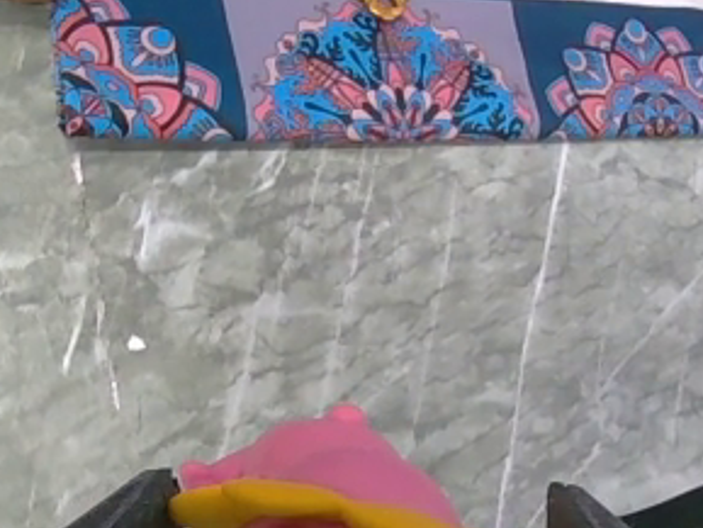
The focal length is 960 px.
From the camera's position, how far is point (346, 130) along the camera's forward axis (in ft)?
1.084

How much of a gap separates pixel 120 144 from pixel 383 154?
3.57 inches

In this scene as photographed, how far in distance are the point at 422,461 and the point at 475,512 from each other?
0.028 meters

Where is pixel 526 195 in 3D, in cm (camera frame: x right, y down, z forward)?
(6.7, -2.5, 36.5)

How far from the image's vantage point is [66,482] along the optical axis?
28.5 cm

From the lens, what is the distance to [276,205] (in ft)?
1.072

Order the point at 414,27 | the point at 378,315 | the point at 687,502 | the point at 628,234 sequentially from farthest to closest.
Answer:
the point at 628,234, the point at 414,27, the point at 378,315, the point at 687,502

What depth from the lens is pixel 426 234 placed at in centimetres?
34.6

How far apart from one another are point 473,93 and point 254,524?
24.4 cm

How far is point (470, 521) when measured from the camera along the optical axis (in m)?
0.331

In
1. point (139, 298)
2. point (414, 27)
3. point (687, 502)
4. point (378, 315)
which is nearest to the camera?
point (687, 502)

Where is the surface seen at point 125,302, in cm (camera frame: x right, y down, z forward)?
(-7.0, 1.3, 30.2)

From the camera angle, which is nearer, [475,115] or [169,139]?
[169,139]

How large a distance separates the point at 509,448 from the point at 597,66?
0.155 meters

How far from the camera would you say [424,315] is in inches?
13.37

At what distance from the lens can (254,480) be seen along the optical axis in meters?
0.140

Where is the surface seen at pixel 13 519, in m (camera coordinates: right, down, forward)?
(-0.099, 0.075, 0.277)

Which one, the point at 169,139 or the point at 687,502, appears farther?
the point at 169,139

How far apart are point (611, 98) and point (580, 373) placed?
0.109 metres

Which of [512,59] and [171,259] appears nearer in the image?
[171,259]

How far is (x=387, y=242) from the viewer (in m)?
0.339

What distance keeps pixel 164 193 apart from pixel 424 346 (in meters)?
0.103

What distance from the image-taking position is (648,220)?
1.265ft
